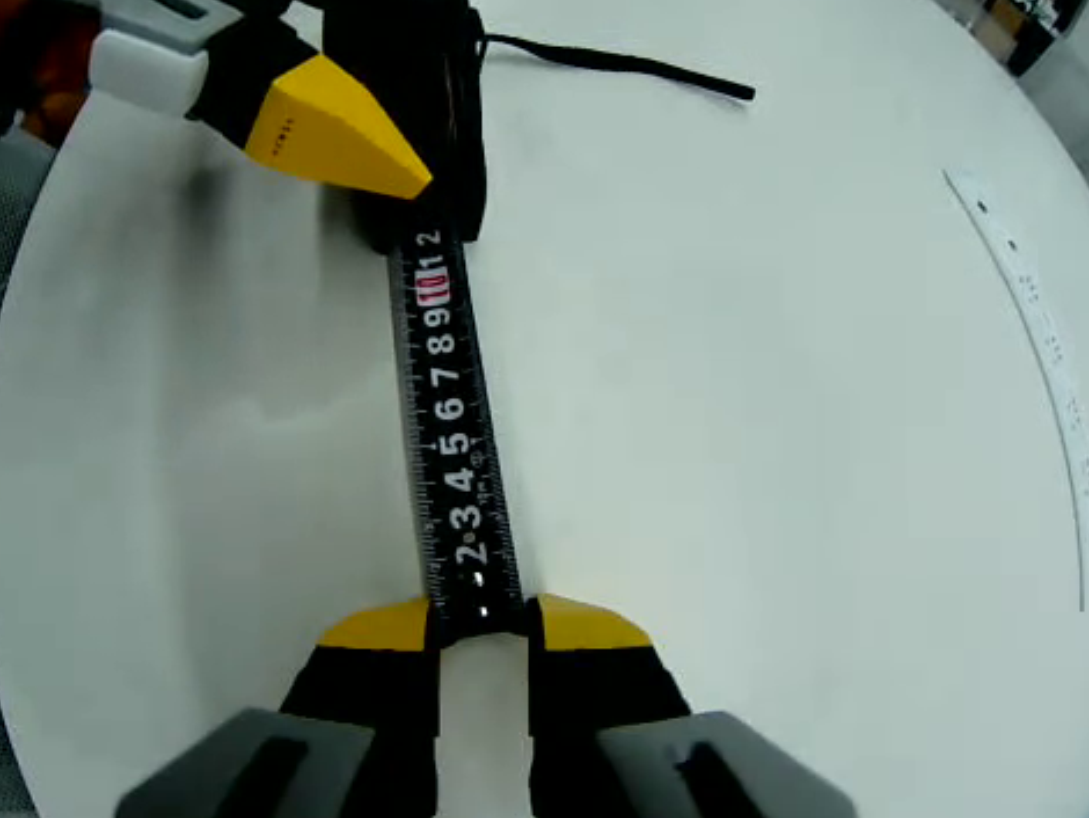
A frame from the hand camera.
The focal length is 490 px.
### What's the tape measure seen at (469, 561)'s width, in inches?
Probably around 0.9 in.

